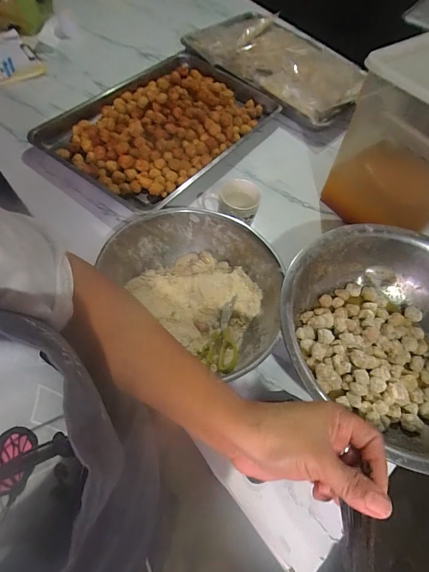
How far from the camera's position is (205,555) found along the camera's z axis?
0.949 metres

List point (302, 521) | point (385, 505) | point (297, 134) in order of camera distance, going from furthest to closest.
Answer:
point (297, 134) → point (302, 521) → point (385, 505)

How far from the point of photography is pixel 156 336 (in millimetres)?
283

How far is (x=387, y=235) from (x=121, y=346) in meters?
0.569

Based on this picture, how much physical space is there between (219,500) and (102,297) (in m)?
0.980

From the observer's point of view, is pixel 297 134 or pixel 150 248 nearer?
pixel 150 248

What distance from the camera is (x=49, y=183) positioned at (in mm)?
786

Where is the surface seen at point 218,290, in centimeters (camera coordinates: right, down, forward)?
(0.6, 0.8, 60.2)

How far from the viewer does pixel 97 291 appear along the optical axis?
0.955 feet

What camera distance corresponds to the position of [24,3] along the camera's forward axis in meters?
0.997

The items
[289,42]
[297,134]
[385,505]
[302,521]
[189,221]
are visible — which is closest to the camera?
[385,505]

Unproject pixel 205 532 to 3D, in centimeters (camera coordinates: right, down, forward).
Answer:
(-2.8, 73.6, 97.5)

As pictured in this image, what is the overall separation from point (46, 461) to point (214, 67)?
3.885 feet

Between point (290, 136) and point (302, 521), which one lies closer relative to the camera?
point (302, 521)

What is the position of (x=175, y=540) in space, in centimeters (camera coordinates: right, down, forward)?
(-11.6, 75.2, 96.3)

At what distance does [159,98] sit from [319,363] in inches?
28.95

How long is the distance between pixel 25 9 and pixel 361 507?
1448 mm

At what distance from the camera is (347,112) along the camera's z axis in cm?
98.0

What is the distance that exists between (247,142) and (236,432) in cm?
80.0

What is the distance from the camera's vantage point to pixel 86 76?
1.026 meters

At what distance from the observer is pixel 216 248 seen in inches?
25.54

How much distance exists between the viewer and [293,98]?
0.979 meters

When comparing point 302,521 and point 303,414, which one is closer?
point 303,414
